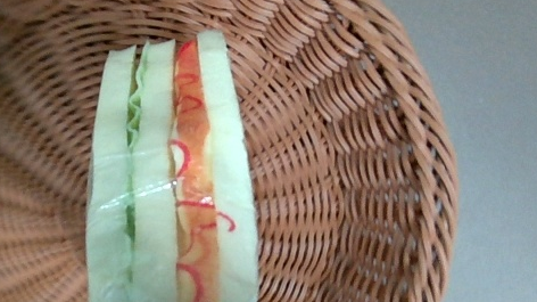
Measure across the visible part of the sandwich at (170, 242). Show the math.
Physical span ≈ 4.8 cm
Edge pixels: (87, 247), (257, 238)
Apparent span = √((257 - 87)² + (247 - 238)²) = 170 px
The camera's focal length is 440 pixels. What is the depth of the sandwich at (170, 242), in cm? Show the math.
Distance = focal length × physical span / apparent span = 440 × 4.8 / 170 = 12.4 cm
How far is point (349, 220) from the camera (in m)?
0.230
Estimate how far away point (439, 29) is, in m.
0.224
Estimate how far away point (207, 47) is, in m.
0.159
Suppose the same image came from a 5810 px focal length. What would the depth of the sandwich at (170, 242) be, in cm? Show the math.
Distance = focal length × physical span / apparent span = 5810 × 4.8 / 170 = 164.0 cm
